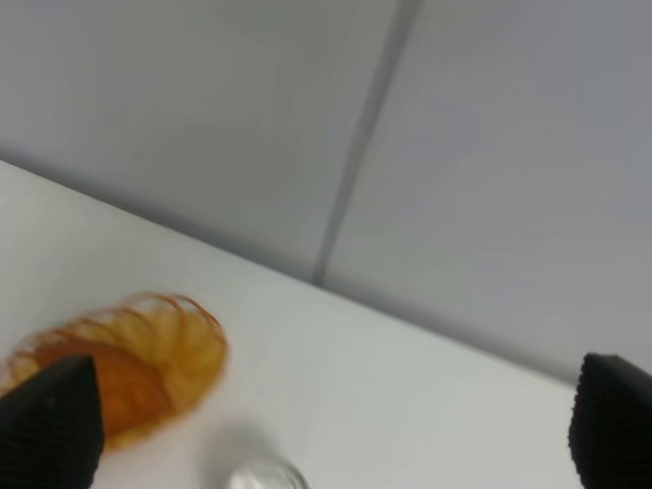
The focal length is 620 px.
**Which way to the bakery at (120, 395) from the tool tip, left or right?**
left

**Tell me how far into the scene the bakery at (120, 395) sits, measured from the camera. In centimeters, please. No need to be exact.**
49 centimetres or so.

